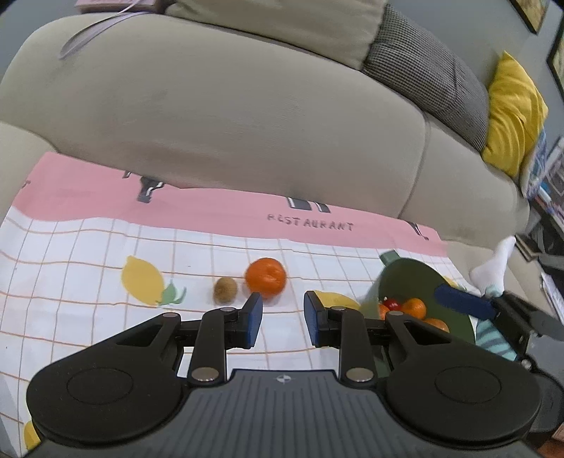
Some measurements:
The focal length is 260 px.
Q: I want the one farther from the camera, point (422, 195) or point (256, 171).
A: Point (422, 195).
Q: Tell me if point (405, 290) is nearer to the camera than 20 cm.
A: Nope.
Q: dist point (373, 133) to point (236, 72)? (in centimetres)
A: 29.3 cm.
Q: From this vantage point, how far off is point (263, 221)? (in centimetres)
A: 40.7 cm.
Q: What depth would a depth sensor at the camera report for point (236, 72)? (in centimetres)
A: 37.0 cm.
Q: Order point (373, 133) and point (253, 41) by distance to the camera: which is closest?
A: Point (253, 41).
